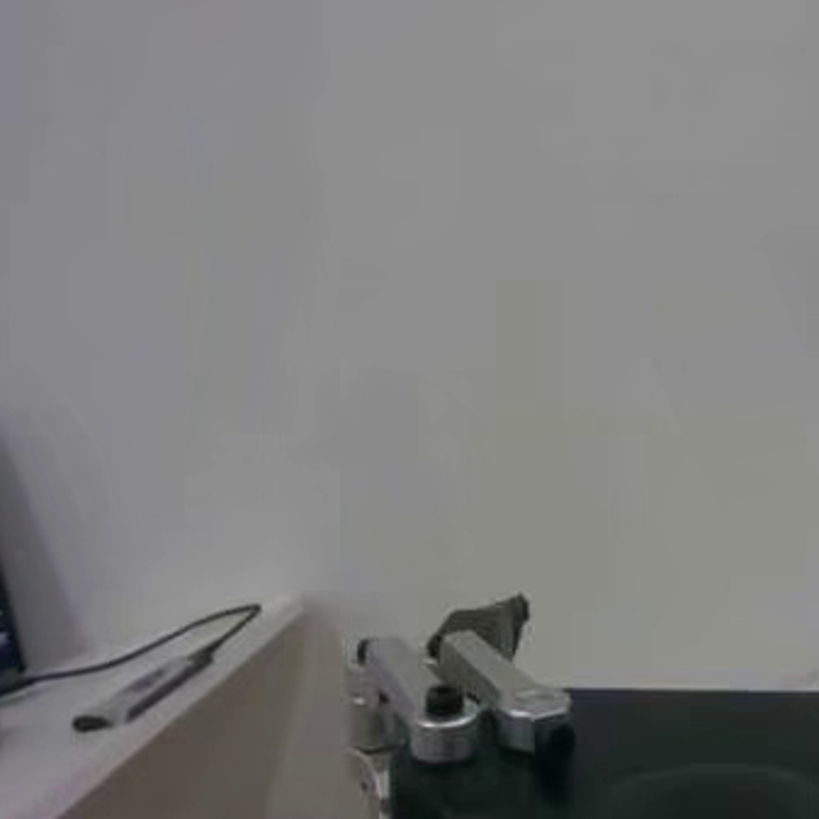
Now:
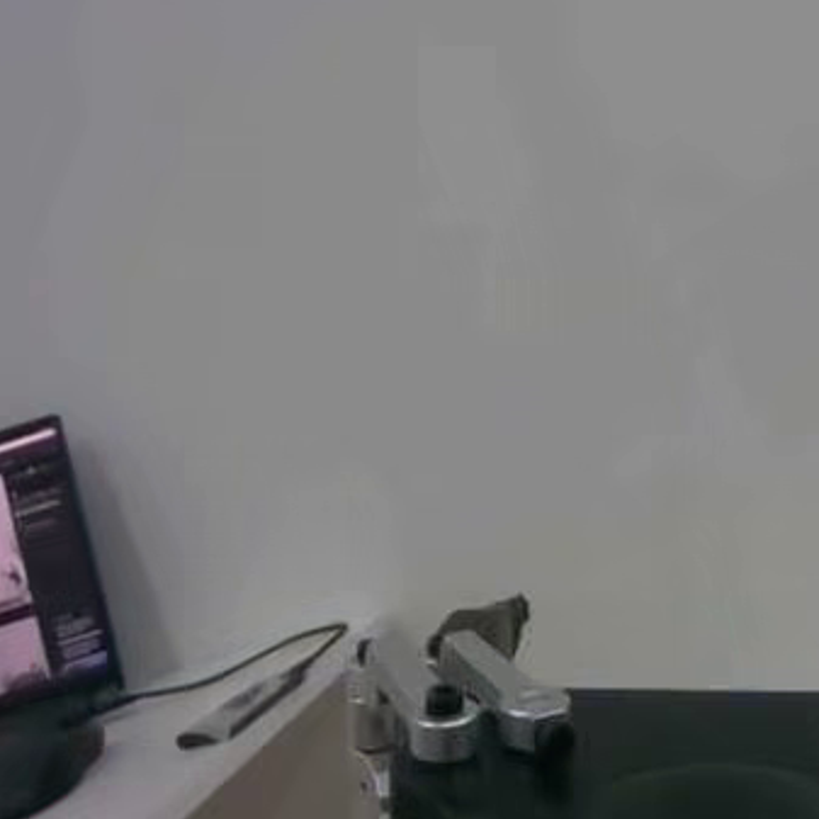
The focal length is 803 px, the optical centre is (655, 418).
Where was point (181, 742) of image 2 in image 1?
[76, 725]
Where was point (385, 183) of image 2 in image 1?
[305, 162]
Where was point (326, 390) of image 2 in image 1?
[242, 370]
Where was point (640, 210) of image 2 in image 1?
[563, 200]
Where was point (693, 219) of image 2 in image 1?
[616, 212]
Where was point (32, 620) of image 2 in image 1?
out of view
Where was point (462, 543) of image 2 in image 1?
[380, 526]
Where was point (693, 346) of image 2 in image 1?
[613, 336]
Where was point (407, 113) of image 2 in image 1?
[328, 92]
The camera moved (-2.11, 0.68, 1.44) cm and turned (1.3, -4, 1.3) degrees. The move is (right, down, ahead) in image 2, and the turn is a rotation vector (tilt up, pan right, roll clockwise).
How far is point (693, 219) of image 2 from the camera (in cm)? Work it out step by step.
Match in image 1: (616, 212)
Lens distortion: small
Without the rotation = (616, 212) rotated by (-1.3, 4, -1.3) degrees = (668, 232)
Parallax in x = 668 - 693 = -25 px
Pixels from centre = 668 - 655 = 13 px
Depth = (focal length * move right - pixels from centre * move ahead) / parallax = (803 * (-2.11) - 13 * 1.44) / (-25) = (-1694.33 - 18.72) / (-25) = -1713.05 / (-25) = 68.5 cm
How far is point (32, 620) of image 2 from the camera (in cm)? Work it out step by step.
Match in image 1: out of view, so can't triangulate
Estimated depth ~ 70.6 cm
